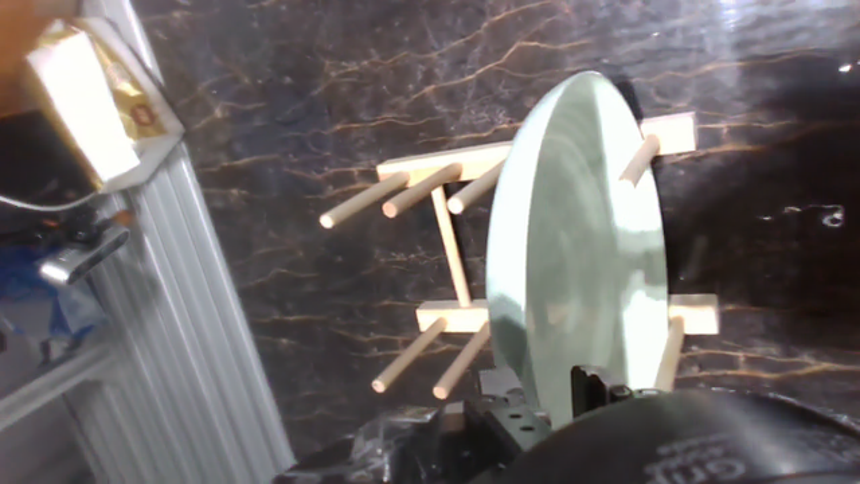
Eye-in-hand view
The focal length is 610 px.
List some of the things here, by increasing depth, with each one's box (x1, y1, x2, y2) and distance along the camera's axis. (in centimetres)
1. wooden dish rack: [320, 113, 719, 399], 42.3 cm
2. gold and white package: [27, 19, 184, 192], 48.5 cm

